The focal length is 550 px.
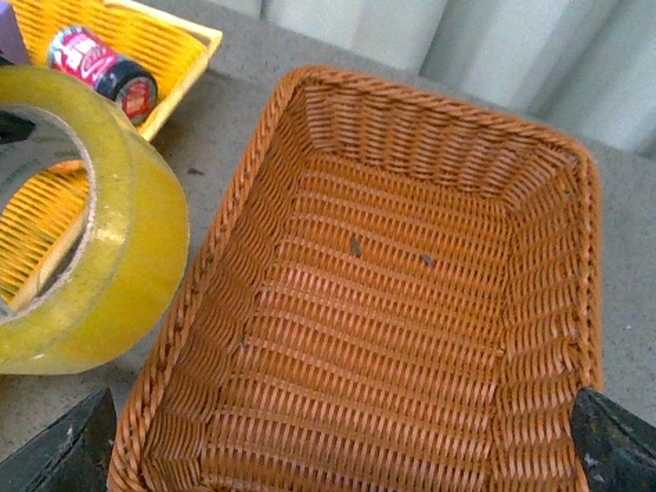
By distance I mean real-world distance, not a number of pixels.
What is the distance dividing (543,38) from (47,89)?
431 mm

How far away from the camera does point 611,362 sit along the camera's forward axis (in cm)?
39.6

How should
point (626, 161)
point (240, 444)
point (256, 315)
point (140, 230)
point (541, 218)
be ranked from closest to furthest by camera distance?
point (140, 230) → point (240, 444) → point (256, 315) → point (541, 218) → point (626, 161)

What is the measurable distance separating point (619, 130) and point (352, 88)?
0.923 ft

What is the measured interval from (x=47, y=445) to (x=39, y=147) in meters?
0.17

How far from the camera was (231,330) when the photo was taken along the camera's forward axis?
12.90 inches

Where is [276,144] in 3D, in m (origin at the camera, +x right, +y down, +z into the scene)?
(-0.037, -0.070, 0.386)

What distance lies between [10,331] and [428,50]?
0.48 metres

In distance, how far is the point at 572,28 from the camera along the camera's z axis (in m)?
0.49

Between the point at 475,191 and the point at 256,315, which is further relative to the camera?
the point at 475,191

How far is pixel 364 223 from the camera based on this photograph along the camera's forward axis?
1.344 ft

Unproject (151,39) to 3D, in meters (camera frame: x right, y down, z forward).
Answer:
(-0.139, -0.163, 0.434)

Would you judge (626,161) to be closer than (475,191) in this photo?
No

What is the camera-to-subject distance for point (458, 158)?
1.439ft

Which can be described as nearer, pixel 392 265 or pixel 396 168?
pixel 392 265

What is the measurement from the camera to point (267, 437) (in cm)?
30.6

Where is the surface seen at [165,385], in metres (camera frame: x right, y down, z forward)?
(-0.079, 0.068, 0.261)

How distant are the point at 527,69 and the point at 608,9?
0.254 feet

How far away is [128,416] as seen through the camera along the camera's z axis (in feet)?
0.81

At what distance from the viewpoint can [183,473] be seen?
27.5 centimetres

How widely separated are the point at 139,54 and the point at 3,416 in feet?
0.96

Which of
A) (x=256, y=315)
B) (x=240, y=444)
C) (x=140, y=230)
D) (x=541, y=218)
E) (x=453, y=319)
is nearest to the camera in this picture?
(x=140, y=230)

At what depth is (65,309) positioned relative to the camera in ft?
0.54
